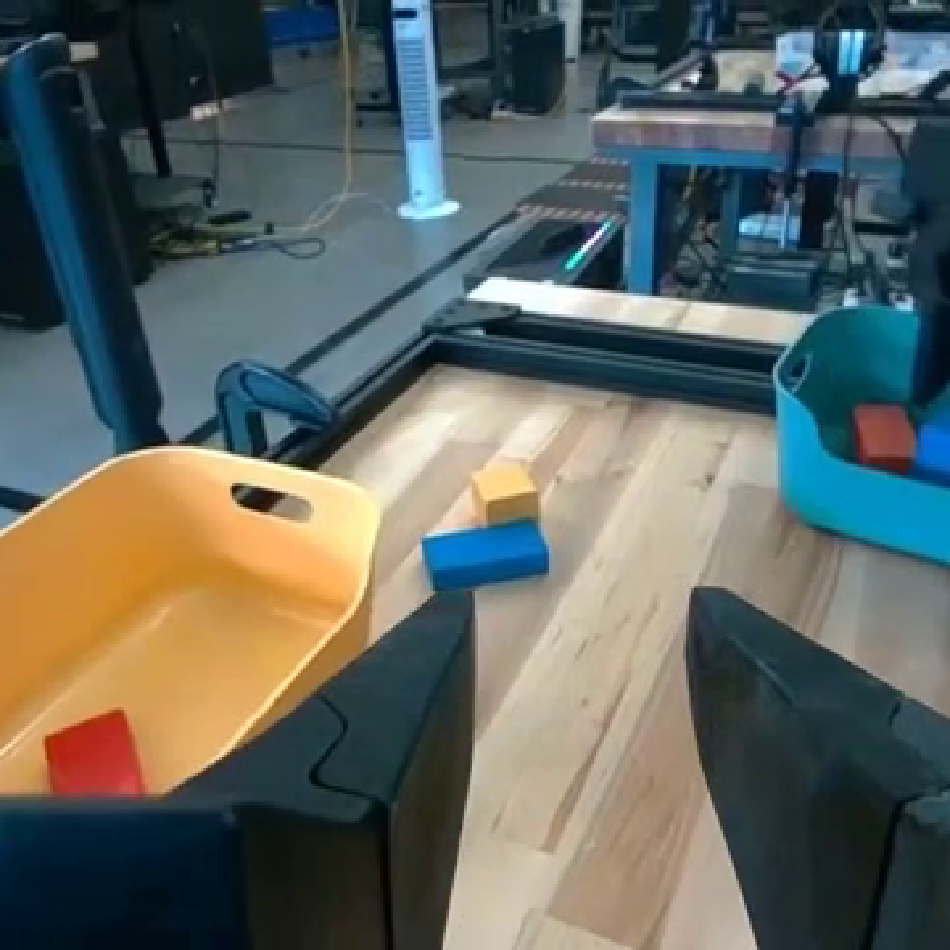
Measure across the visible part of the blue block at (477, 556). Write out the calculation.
Real span ≈ 6.0 cm
Endpoints: (428, 566), (545, 544)
Span in the image = sqrt((545 - 428)^2 + (566 - 544)^2) = 119 px
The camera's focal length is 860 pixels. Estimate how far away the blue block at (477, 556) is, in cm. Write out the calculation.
Distance = focal length * real span / span in the image = 860 * 6.0 / 119 = 43.4 cm
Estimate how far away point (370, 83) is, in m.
5.527
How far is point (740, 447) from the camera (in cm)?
53.4
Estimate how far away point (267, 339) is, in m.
2.891
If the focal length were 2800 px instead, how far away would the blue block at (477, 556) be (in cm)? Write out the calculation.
Distance = focal length * real span / span in the image = 2800 * 6.0 / 119 = 141.2 cm
